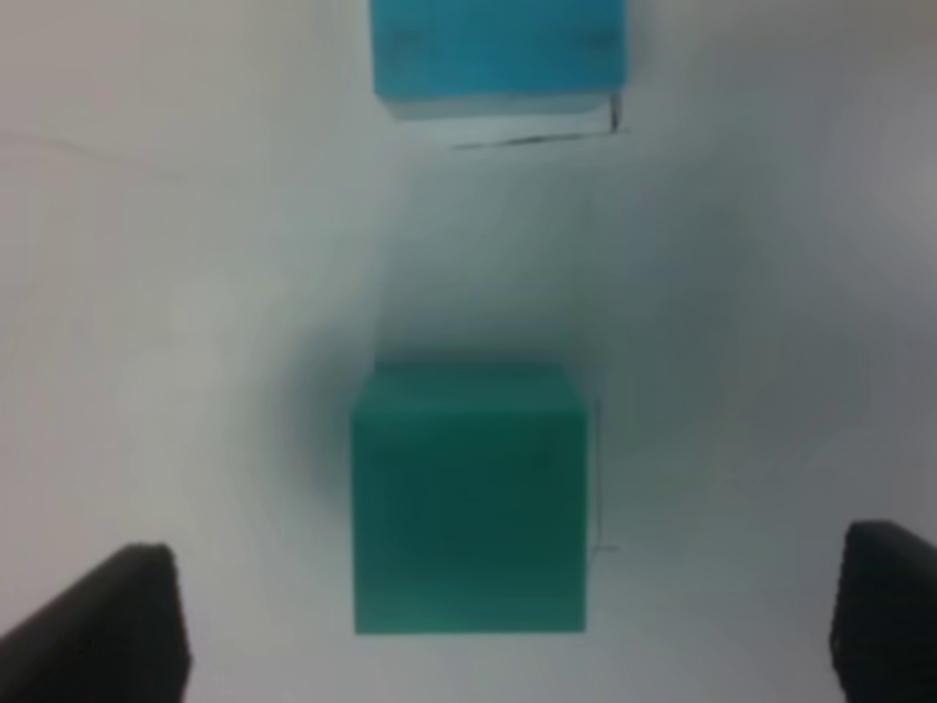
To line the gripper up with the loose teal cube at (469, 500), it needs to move 0.002 m to the left.
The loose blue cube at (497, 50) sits 0.079 m from the gripper's fingertips.
